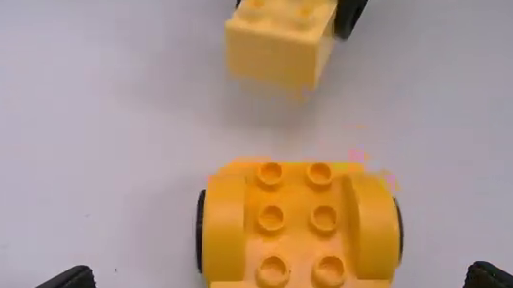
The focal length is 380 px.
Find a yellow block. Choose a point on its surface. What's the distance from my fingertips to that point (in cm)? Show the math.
Where the fingertips would meet: pixel (280, 285), depth ≈ 9.5 cm
Yellow block: pixel (280, 27), depth ≈ 12.5 cm
Forward = object depth − fingertip depth = 12.5 − 9.5 = 3.0 cm
Right of the fingertips ≈ 0.0 cm
Down from the fingertips ≈ -7.4 cm
Distance = √(forward² + right² + down²) = √(3.0² + 0.0² + (-7.4)²) = 8.0 cm
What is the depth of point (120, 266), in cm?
12.8
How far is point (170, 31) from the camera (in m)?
0.206
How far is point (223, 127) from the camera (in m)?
0.168
